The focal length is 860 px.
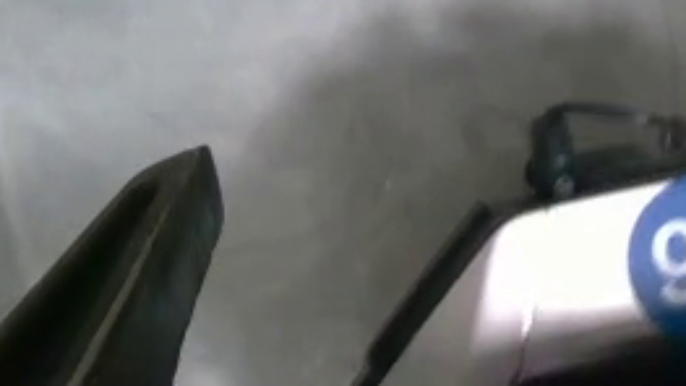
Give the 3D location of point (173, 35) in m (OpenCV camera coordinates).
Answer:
(-0.130, -0.123, 0.696)

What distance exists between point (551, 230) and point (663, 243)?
2.62 inches

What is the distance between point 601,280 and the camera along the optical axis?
467 millimetres

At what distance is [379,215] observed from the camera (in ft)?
2.333

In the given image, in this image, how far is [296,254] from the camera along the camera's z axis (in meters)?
0.716

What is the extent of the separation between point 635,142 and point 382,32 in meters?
0.273

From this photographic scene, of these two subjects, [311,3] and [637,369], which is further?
[311,3]

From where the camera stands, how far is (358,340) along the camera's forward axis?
72.1cm

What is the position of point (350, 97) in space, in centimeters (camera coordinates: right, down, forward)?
(0.8, -7.7, 70.1)

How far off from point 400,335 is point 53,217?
1.148ft

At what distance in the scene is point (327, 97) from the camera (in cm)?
70.1

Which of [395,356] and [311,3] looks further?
[311,3]

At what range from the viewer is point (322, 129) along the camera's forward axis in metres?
0.704

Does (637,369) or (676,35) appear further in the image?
(676,35)

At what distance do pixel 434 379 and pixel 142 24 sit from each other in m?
0.381

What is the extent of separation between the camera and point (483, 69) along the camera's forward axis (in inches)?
27.42

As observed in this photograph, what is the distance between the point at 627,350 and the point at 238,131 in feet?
1.202

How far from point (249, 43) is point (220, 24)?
0.085ft

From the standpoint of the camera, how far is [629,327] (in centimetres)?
47.1

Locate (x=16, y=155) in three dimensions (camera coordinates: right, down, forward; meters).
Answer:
(-0.251, -0.029, 0.709)

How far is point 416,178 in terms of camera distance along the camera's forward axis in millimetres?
707
